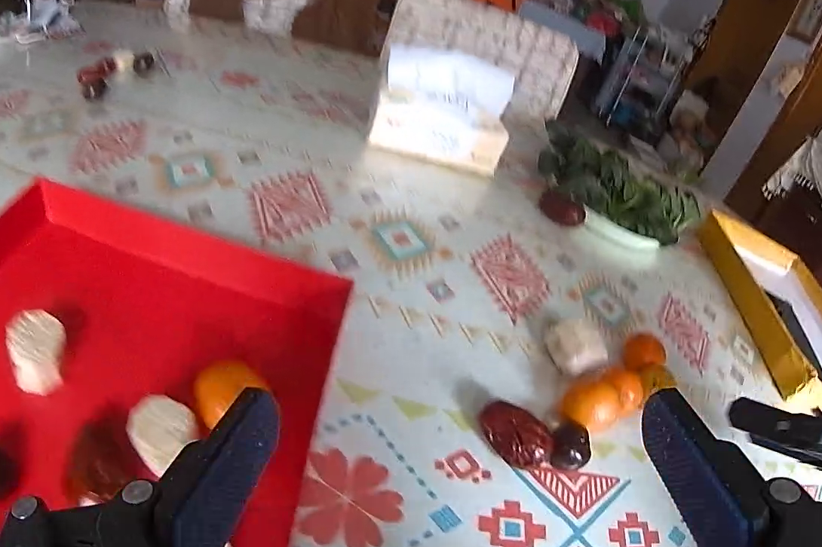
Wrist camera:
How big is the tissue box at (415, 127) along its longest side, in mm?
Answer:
137mm
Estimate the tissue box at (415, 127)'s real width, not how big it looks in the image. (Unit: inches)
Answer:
2.2in
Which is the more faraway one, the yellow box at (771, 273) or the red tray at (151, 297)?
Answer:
the yellow box
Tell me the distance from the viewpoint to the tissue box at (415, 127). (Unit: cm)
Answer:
44.3cm
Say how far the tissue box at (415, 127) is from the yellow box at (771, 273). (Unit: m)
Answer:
0.590m
